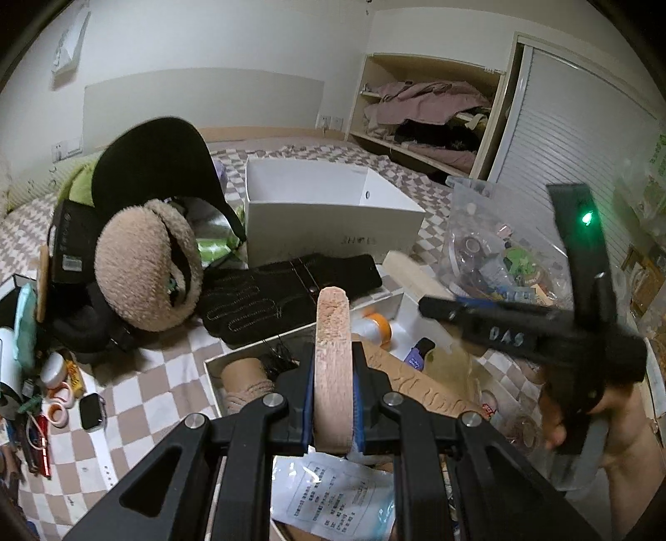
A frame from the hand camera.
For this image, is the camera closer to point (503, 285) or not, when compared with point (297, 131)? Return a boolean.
True

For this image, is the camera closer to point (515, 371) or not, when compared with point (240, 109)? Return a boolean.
True

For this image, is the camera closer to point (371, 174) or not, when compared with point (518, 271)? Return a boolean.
False

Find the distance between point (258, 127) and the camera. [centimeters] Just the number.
101.7

